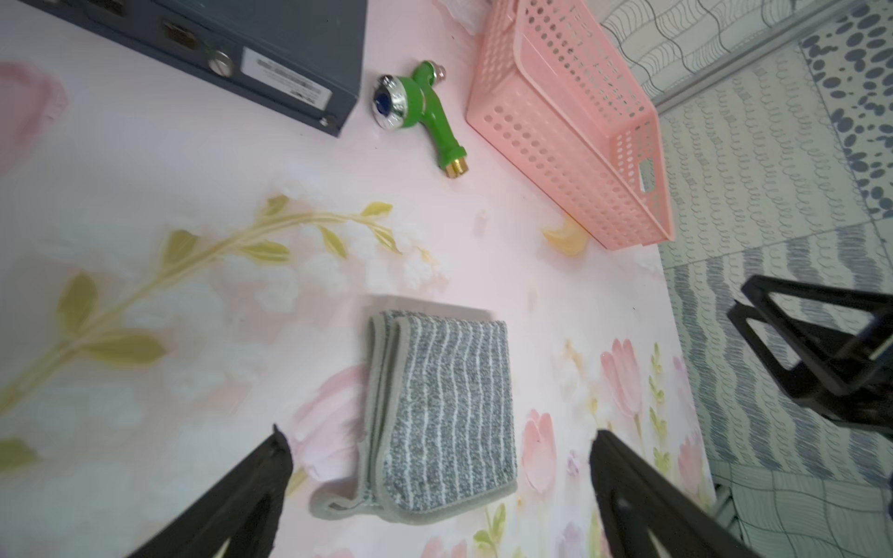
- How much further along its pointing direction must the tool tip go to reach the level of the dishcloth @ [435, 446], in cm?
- 8.3 cm.
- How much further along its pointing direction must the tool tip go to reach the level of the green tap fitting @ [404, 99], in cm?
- 21.8 cm.
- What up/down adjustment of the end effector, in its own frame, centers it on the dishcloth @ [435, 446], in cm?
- Down 11.5 cm.
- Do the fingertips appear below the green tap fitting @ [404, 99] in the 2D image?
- Yes.
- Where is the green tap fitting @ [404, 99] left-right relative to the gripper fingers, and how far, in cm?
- Left 2.9 cm.
